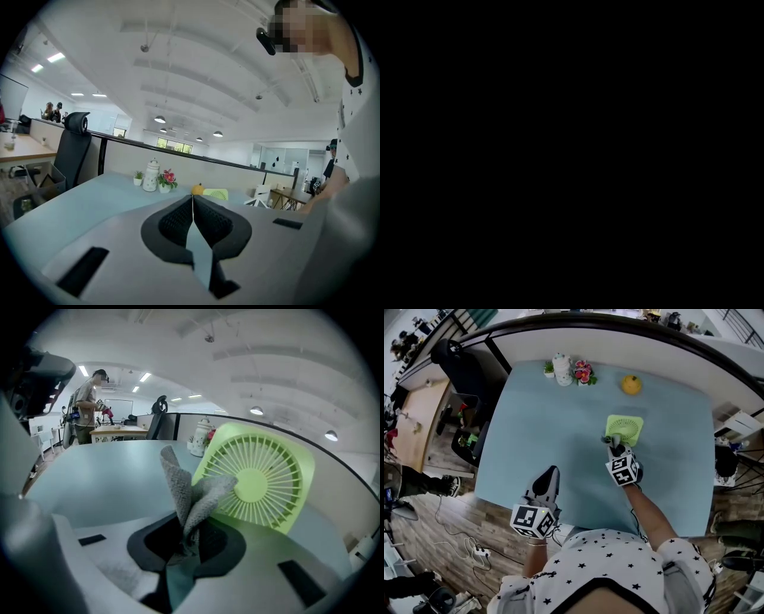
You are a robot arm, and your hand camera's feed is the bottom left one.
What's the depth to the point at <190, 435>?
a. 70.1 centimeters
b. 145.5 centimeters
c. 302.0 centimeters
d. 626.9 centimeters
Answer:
a
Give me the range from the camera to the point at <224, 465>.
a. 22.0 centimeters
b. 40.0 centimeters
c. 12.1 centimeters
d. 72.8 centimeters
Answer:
c
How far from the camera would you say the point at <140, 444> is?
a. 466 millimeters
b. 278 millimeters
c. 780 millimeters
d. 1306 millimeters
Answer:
a
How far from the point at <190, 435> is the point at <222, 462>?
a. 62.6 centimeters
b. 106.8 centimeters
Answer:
a
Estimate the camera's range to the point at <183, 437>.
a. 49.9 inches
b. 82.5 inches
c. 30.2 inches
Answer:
c
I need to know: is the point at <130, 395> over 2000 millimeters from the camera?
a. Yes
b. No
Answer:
a
